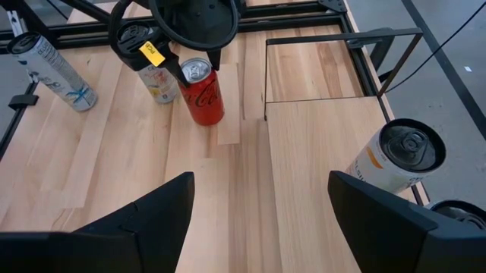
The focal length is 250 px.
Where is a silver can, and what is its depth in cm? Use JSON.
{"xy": [159, 80], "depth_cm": 46.1}
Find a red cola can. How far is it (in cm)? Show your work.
Pixel: (201, 95)
Endpoints: (183, 95), (219, 88)
Size in the image = sqrt((219 - 183)^2 + (95 - 88)^2) = 37 px
Physical size: about 6.0 cm
Depth = focal length * physical size / size in the image = 250 * 6.0 / 37 = 40.5 cm
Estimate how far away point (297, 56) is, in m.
0.561
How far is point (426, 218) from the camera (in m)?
0.063
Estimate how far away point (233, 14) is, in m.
0.280
